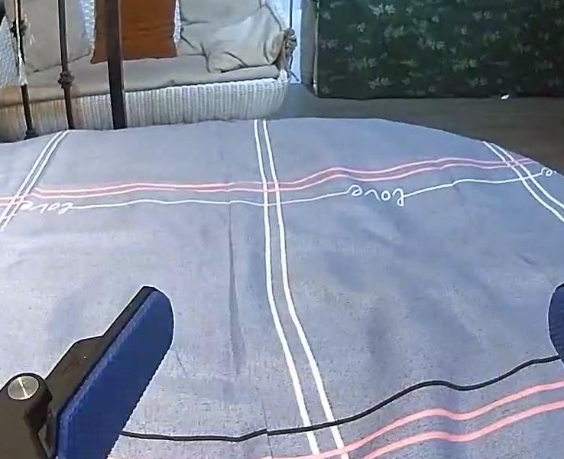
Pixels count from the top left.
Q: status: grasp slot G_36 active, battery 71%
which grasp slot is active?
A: The active grasp slot is G_36.
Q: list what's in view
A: bedspread, gripper fingers, wicker seat, cushions, dark metal bars, green patterned panel, floor
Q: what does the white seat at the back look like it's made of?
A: It looks like woven wicker.
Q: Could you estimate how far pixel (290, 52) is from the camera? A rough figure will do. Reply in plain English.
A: The distance from the camera to pixel (290, 52) comes out to 151cm.
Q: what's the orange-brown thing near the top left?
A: It's a cushion.
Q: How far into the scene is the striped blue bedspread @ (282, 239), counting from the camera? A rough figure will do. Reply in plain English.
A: From the lens, the striped blue bedspread @ (282, 239) is about 42cm away.
